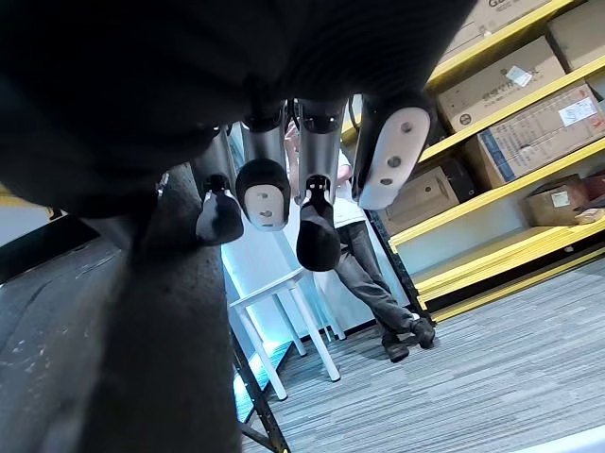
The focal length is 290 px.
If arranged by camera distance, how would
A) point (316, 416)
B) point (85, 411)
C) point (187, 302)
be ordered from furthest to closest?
point (316, 416), point (187, 302), point (85, 411)

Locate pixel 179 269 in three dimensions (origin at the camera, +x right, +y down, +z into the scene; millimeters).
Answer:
(-46, 13, 113)

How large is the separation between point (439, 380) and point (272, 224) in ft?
4.274

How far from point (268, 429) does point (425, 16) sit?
3.340 feet

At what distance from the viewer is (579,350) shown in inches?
36.55

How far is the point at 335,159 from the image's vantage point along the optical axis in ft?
0.375

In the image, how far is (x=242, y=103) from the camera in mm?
60

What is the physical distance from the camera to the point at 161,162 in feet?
0.207

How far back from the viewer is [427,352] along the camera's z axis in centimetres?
138.9

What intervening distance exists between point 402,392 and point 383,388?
0.335 ft

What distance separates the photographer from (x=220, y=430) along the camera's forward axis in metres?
0.094

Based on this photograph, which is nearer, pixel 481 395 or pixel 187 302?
pixel 187 302

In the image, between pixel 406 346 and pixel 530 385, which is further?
pixel 406 346

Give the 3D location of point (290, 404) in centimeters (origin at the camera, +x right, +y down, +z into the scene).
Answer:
(-2.1, 88.0, 150.5)

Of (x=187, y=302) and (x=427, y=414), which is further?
(x=427, y=414)

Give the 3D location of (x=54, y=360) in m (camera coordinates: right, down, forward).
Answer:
(-0.091, 0.047, 0.108)

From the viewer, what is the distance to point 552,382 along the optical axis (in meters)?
0.856

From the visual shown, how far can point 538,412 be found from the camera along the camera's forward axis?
780mm

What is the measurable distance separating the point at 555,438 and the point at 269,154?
1016mm

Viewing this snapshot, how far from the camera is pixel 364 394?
127.2 centimetres

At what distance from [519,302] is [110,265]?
1.826m

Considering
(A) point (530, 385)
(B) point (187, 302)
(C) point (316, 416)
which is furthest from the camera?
(C) point (316, 416)

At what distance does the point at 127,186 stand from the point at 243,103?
0.033 meters
